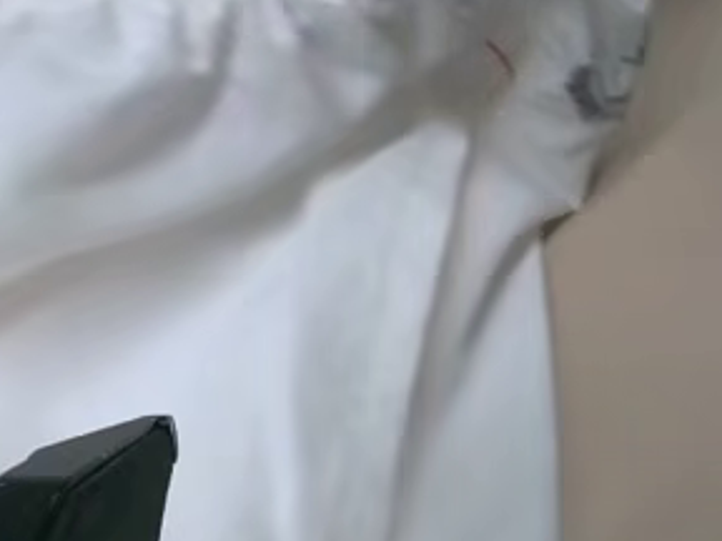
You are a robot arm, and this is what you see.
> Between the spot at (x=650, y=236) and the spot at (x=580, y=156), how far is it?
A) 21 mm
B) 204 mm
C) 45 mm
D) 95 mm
A
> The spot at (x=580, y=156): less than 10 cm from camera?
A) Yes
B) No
B
